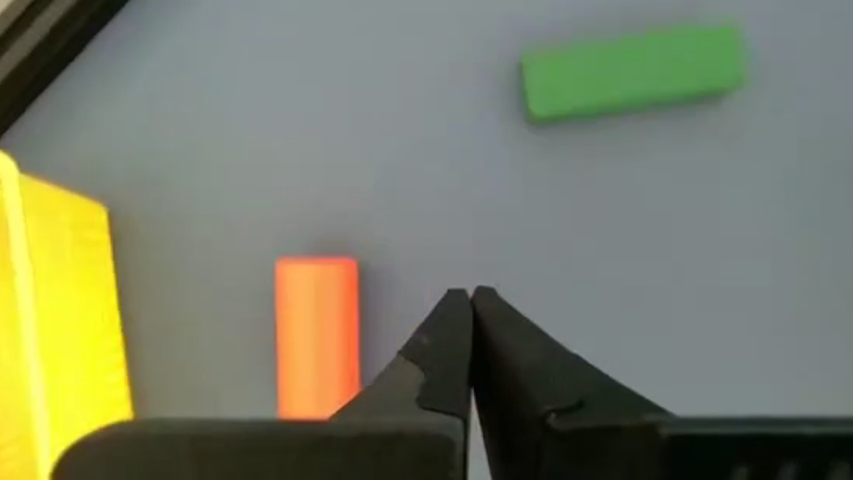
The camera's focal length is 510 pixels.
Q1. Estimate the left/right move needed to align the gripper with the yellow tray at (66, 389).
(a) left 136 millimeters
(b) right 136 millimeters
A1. (a) left 136 millimeters

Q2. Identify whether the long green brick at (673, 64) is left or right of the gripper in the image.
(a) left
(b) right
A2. (b) right

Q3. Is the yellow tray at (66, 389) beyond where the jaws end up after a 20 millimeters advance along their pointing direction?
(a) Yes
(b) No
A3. (a) Yes

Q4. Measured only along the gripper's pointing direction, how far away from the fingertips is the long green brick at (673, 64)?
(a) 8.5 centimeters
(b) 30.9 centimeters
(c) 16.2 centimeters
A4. (a) 8.5 centimeters

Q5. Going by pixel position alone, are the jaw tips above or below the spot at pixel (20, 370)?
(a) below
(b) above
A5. (b) above

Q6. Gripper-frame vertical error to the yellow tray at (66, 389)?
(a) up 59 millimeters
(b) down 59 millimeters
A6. (b) down 59 millimeters

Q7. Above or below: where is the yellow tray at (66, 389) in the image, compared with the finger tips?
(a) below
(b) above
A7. (a) below

